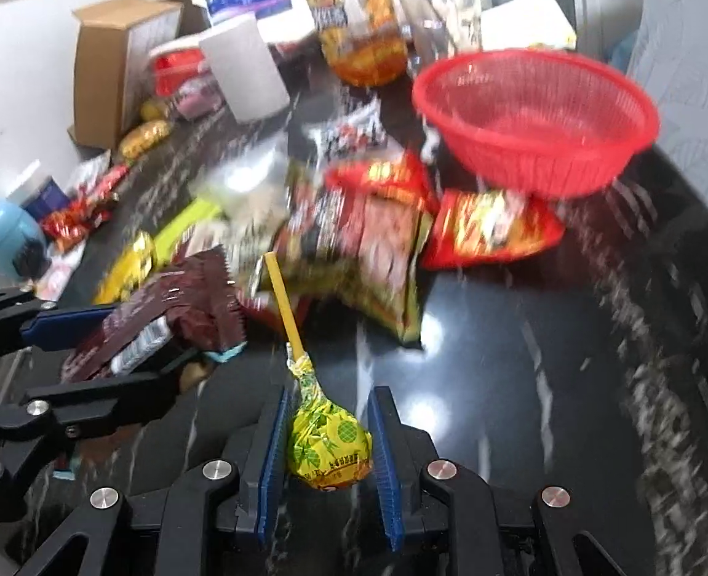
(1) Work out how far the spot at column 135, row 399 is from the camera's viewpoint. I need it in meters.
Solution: ~0.101 metres
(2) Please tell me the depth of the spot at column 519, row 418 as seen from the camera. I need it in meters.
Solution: ~0.148 metres
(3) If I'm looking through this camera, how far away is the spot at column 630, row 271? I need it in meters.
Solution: ~0.175 metres
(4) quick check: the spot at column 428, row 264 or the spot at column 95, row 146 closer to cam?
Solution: the spot at column 428, row 264
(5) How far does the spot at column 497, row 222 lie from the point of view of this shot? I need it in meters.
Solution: ~0.190 metres
